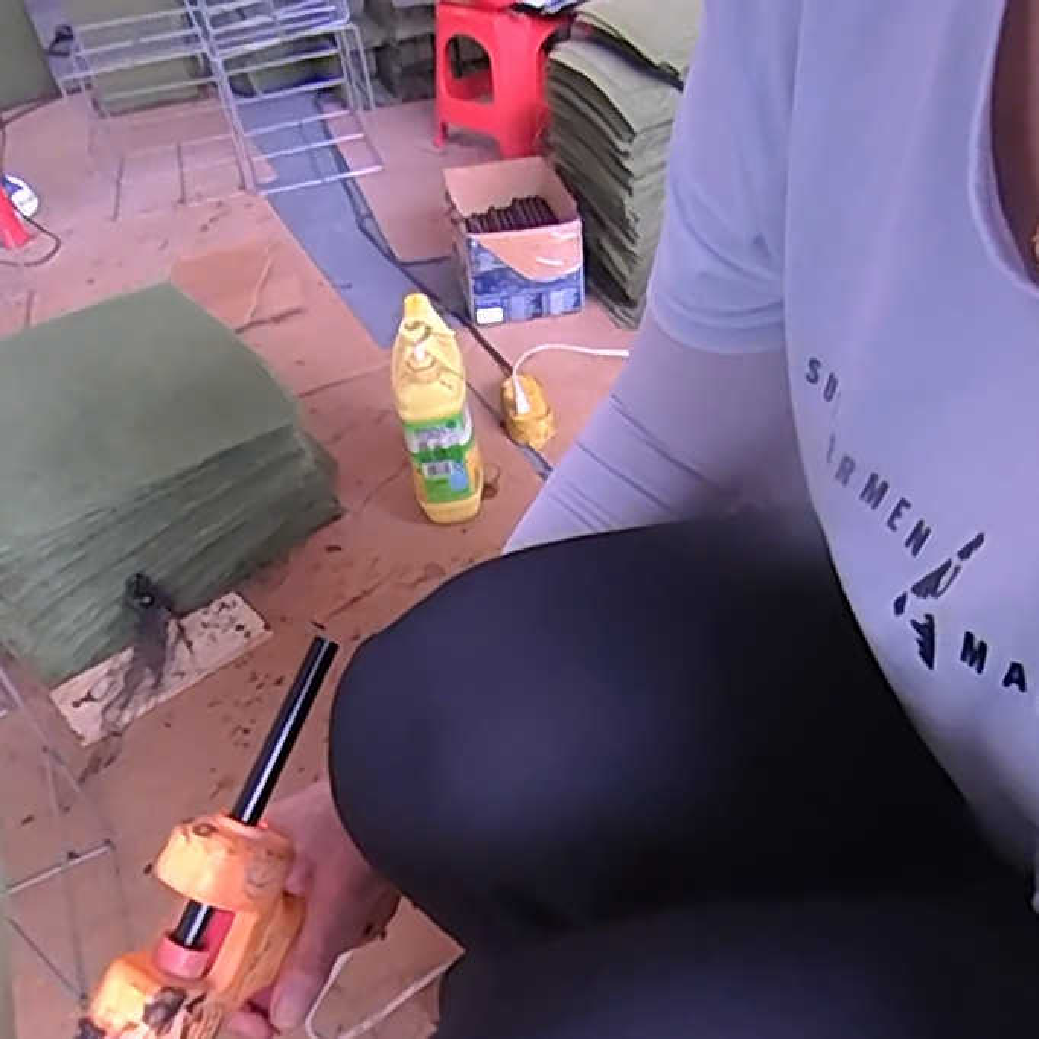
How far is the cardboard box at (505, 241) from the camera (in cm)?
147.6
